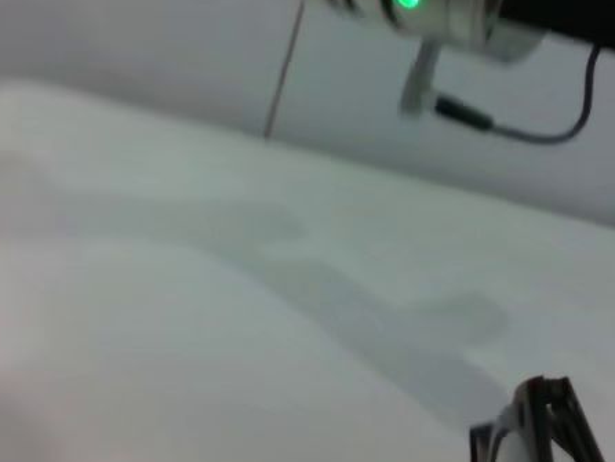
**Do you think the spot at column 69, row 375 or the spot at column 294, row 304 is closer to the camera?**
the spot at column 69, row 375

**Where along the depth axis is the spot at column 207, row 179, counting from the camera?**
21.4 inches

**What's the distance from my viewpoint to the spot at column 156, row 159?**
21.6 inches

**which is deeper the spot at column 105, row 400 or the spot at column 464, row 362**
the spot at column 464, row 362

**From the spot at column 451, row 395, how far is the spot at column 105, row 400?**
6.7 inches

